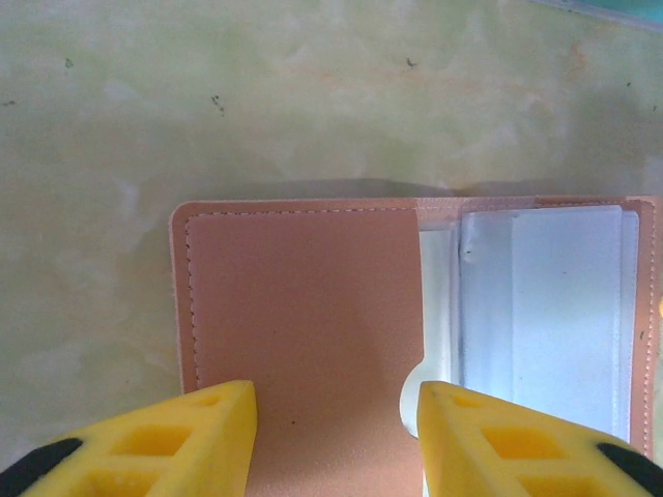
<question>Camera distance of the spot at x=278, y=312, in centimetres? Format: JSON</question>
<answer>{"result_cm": 9.7}</answer>
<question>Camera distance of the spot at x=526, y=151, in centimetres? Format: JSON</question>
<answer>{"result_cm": 12.7}</answer>
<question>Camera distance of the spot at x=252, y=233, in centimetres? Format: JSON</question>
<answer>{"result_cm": 9.4}</answer>
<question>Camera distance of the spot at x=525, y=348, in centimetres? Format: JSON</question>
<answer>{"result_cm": 12.0}</answer>
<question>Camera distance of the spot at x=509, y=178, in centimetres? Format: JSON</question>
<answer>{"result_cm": 12.5}</answer>
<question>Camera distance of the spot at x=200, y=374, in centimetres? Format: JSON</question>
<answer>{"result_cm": 9.1}</answer>
